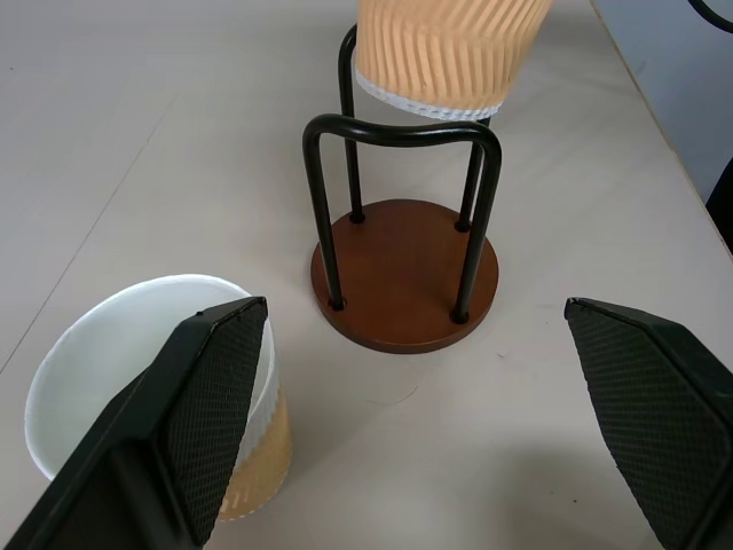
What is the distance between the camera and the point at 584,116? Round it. 35 centimetres
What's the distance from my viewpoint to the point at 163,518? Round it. 6 centimetres
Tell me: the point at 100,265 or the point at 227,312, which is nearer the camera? the point at 227,312
